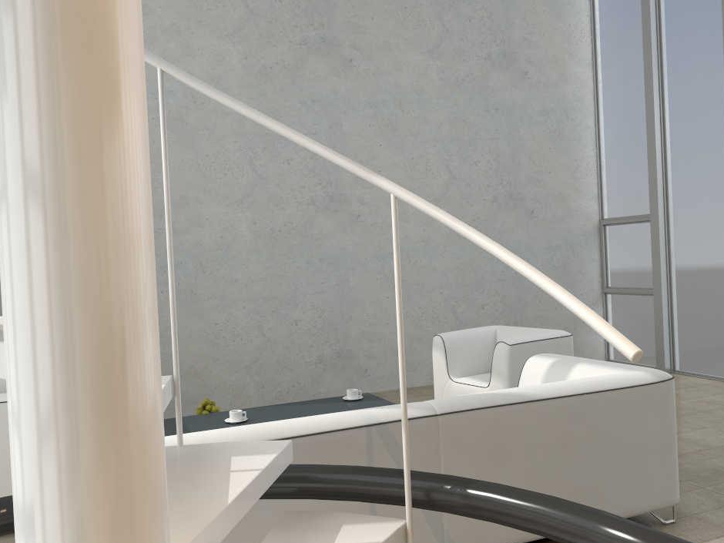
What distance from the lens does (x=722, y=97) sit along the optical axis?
20.7 feet

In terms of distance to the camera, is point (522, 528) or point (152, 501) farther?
point (522, 528)

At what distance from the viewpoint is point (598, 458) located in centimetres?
300

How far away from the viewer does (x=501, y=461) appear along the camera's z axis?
111 inches

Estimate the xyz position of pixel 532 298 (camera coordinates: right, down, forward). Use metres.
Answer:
(1.84, 0.29, 7.42)

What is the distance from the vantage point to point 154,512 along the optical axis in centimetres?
92

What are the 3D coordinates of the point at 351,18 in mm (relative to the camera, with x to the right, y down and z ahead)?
(-101, -2447, 6591)

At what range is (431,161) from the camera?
22.8 feet

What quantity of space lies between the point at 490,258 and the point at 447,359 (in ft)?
7.59

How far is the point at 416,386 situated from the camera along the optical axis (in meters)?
6.86

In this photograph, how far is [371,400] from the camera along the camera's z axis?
4422mm

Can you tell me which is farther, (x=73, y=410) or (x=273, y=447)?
(x=273, y=447)

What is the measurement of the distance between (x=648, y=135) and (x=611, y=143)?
25.4 inches

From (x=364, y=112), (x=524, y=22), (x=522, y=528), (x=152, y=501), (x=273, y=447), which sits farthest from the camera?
(x=524, y=22)

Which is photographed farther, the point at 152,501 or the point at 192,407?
the point at 192,407

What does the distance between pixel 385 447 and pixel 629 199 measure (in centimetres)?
574

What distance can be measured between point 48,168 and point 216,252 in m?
5.31

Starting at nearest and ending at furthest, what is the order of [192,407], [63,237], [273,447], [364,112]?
[63,237], [273,447], [192,407], [364,112]

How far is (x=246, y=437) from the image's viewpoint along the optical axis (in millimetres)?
2412

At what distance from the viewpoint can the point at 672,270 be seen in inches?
273

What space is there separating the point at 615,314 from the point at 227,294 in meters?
4.35

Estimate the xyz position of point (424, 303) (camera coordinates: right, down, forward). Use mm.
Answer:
(632, 318, 6898)

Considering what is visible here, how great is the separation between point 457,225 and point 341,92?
16.9 ft
